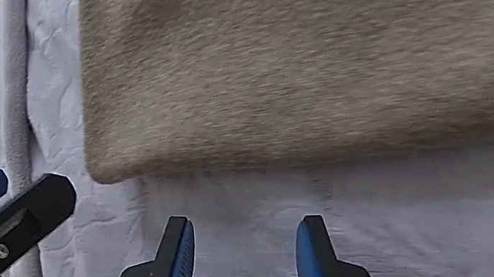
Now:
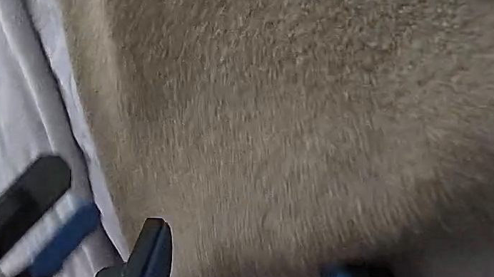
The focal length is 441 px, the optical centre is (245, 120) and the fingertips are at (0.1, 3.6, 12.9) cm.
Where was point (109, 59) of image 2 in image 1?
out of view
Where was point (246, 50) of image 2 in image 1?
out of view
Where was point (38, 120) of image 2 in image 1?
out of view
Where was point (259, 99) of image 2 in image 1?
[271, 32]
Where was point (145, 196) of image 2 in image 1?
[123, 86]
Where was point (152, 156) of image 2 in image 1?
[143, 55]
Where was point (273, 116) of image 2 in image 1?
[280, 46]
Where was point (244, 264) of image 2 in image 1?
[216, 151]
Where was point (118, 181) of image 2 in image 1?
[96, 70]
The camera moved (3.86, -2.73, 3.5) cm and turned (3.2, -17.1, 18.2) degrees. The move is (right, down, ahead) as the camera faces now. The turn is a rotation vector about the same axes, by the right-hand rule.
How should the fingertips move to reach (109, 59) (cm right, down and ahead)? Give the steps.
Same point in image 1: out of view, so can't triangulate
Depth ≈ 16.0 cm
Right of the camera ≈ -5.1 cm
Down from the camera ≈ -2.3 cm
From the fingertips = (right, down, depth) − fingertips = (-5.1, -2.3, 16.0) − (0.1, 3.6, 12.9) = (-5.2, -5.9, 3.1) cm
Would closing now pinch that exact spot? no
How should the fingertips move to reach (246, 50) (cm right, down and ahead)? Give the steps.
Same point in image 1: out of view, so can't triangulate
Depth ≈ 11.2 cm
Right of the camera = (x − centre x) × depth / focal length = (246 − 245) × 11.2 / 441 = 0.0 cm
Down from the camera = (y − centre y) × depth / focal length = (50 − 120) × 11.2 / 441 = -1.8 cm
From the fingertips = (right, down, depth) − fingertips = (0.0, -1.8, 11.2) − (0.1, 3.6, 12.9) = (-0.1, -5.4, -1.7) cm
Would closing now pinch that exact spot? no
